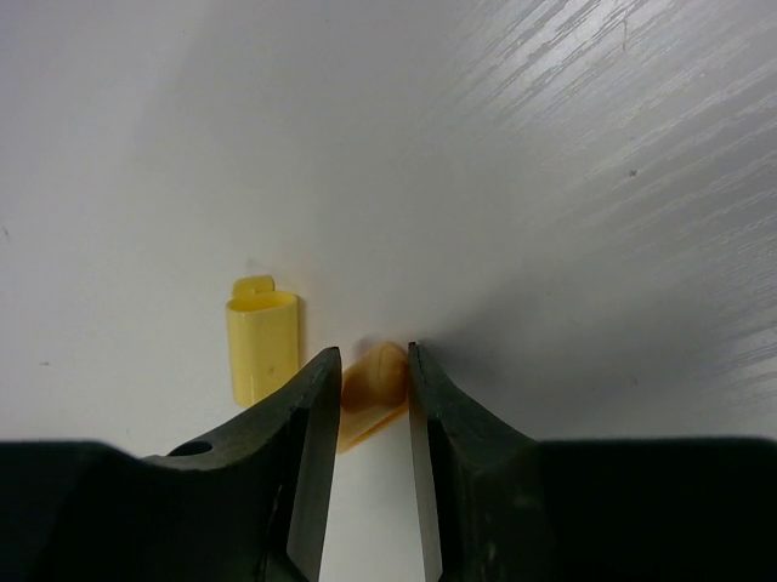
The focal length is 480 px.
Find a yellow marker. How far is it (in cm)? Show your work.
Pixel: (262, 324)
Endpoints: (228, 343), (297, 338)
Size in the image = sqrt((297 - 228)^2 + (343 - 338)^2) = 69 px
True size ≈ 2.3 cm
Distance = focal length * true size / size in the image = 480 * 2.3 / 69 = 16.0 cm
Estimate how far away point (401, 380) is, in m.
0.15
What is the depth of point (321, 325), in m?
0.17
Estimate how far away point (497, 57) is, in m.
0.12
